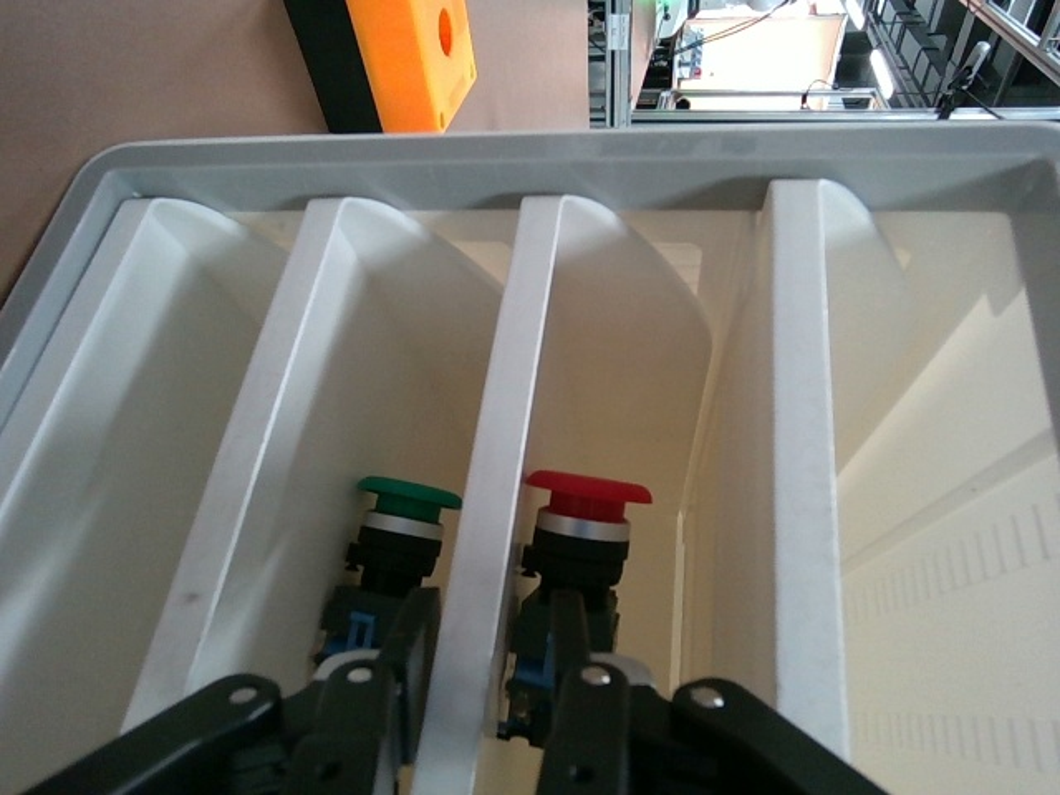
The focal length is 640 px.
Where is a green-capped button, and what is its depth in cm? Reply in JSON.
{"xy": [403, 497], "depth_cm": 22.3}
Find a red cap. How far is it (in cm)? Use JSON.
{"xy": [580, 496], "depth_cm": 18.9}
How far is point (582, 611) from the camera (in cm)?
14.9
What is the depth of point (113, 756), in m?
0.09
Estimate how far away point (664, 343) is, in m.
0.23
